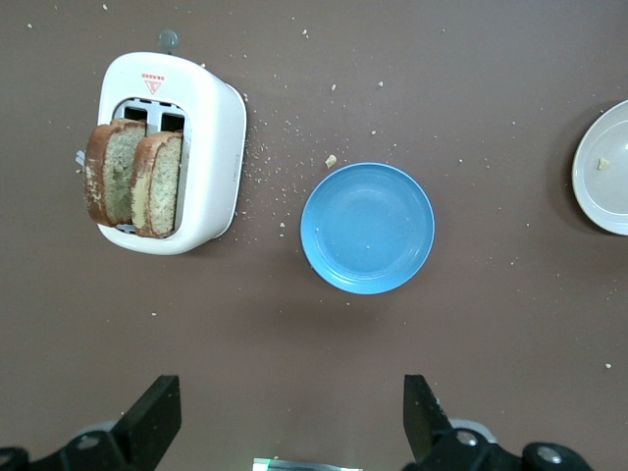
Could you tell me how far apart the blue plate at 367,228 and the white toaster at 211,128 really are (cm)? They're about 27.5 centimeters apart.
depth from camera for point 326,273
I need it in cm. 58.2 centimeters, roughly.
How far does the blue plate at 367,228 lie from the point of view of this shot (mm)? It's roughly 582 millimeters from the lens.
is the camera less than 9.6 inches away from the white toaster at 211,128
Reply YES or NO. NO
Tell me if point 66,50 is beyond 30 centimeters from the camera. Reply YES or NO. YES
